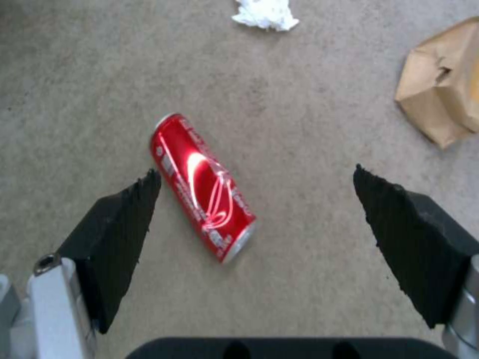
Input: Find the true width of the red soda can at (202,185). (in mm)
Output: The breadth of the red soda can at (202,185) is about 63 millimeters.
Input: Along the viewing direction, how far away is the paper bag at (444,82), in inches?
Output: The paper bag at (444,82) is at a depth of 14.1 inches.
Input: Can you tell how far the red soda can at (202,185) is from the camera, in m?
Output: The distance between the lens and the red soda can at (202,185) is 0.275 meters.
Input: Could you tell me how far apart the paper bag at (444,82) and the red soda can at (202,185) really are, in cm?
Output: Going straight from the paper bag at (444,82) to the red soda can at (202,185) covers 37.3 centimeters.
